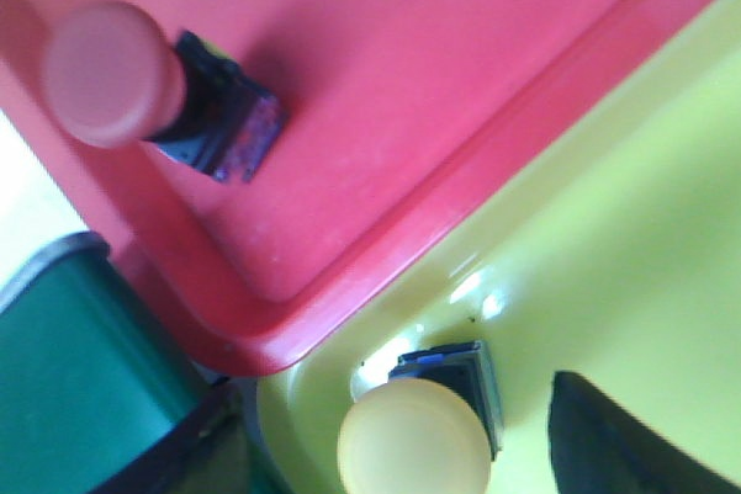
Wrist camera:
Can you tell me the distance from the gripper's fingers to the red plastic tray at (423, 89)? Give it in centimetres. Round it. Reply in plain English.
The distance from the fingertips to the red plastic tray at (423, 89) is 14 cm.

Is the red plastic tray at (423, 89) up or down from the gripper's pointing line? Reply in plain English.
For pointing at the red plastic tray at (423, 89), the required vertical shift in the gripper's frame is up.

